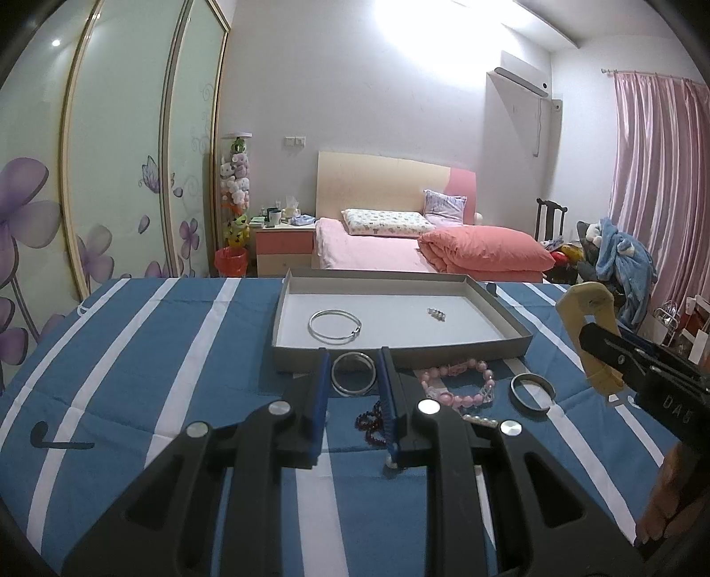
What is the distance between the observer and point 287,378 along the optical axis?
0.268m

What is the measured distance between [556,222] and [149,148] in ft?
11.411

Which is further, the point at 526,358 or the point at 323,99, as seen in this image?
the point at 323,99

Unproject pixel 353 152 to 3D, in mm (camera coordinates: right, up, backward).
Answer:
(-8, 1157, -2101)

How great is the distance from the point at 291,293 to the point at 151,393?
10.62 inches

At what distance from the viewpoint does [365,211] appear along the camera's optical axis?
214.9 centimetres

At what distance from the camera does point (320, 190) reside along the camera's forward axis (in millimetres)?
2135

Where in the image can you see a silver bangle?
(354, 373)

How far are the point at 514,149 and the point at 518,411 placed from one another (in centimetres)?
305.2

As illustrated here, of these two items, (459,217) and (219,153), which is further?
(459,217)

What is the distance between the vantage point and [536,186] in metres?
2.499

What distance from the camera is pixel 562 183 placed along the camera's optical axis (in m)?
2.237

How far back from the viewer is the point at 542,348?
33.9 centimetres

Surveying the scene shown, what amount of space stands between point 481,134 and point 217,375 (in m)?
2.882

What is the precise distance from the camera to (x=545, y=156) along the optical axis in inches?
92.66

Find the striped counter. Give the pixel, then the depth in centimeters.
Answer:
(133, 355), 25.1 centimeters

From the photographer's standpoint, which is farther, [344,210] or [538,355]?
[344,210]

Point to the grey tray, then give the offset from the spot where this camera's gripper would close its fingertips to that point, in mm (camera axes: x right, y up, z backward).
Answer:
[510,331], offset (232, -27, -223)

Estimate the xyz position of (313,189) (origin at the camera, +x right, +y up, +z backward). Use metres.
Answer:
(-0.341, 0.843, -2.183)

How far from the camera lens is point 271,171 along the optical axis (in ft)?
6.724
